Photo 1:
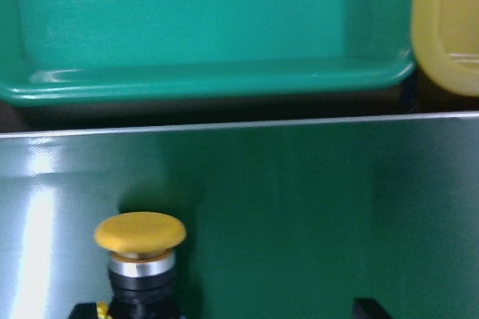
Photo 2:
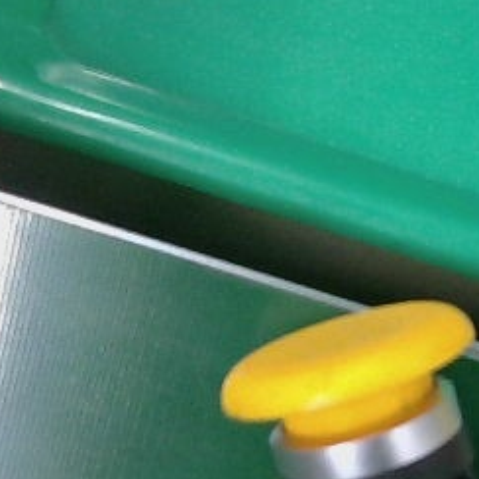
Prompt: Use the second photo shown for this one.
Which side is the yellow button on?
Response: Right.

